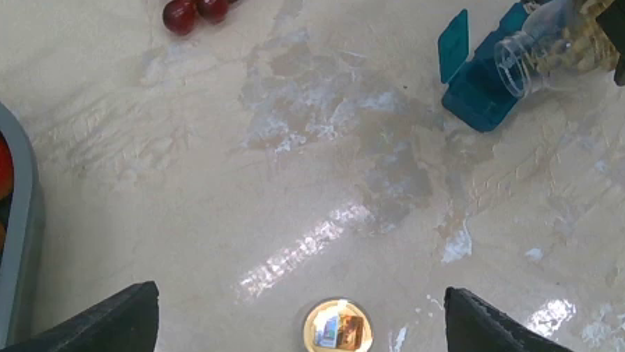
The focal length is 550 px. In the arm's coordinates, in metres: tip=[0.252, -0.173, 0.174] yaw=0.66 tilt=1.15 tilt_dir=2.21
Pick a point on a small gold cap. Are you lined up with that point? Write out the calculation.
Small gold cap: at (336, 333)
Spot straight below the gripper: (297, 340)
Gap right in the image ≈ 0.020 m
Gap up in the image ≈ 0.003 m
Image right, in the arm's axes = (cos(yaw), sin(yaw)) = (cos(0.66), sin(0.66)) = (0.790, 0.613)
Image up, in the arm's axes = (-sin(yaw), cos(yaw)) = (-0.613, 0.790)
Move = gap right × image right + gap up × image up = 0.020 × (0.790, 0.613) + 0.003 × (-0.613, 0.790) = (0.014, 0.015) m
New position = tip + move = (0.252, -0.173) + (0.014, 0.015) = (0.266, -0.158) m
Distance to move = √(0.014² + 0.015²) = 0.021 m
Lined up (within 0.02 m)? 0.021 ≥ 0.02, so no
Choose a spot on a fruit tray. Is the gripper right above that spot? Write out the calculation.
Fruit tray: at (14, 246)
Spot straight below the gripper: (297, 340)
Gap right in the image ≈ -0.128 m
Gap up in the image ≈ 0.036 m
Image right, in the arm's axes = (cos(yaw), sin(yaw)) = (cos(0.66), sin(0.66)) = (0.790, 0.613)
Image up, in the arm's axes = (-sin(yaw), cos(yaw)) = (-0.613, 0.790)
Move = gap right × image right + gap up × image up = -0.128 × (0.790, 0.613) + 0.036 × (-0.613, 0.790) = (-0.123, -0.050) m
New position = tip + move = (0.252, -0.173) + (-0.123, -0.050) = (0.129, -0.223) m
Distance to move = √((-0.123)² + (-0.050)²) = 0.133 m
Lined up (within 0.02 m)? 0.133 ≥ 0.02, so no
